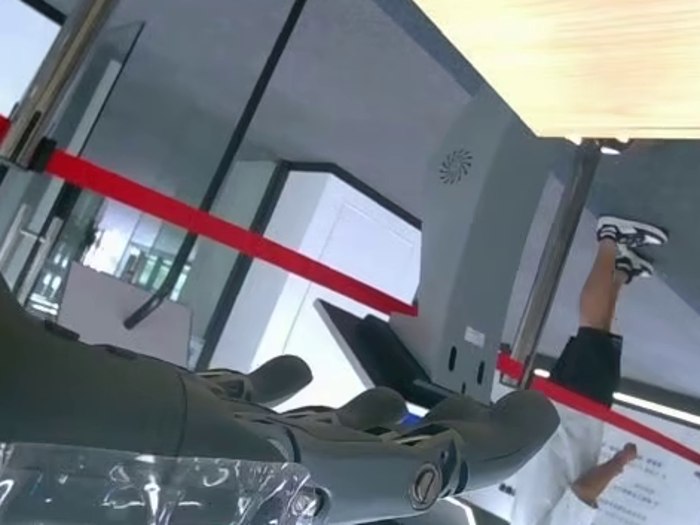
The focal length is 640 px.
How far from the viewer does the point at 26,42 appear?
2078 millimetres

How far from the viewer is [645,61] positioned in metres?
0.392

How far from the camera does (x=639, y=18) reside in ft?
1.171

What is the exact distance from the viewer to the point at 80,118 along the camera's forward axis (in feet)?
7.544

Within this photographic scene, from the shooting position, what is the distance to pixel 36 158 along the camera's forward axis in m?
1.013

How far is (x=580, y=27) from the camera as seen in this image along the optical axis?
385 mm
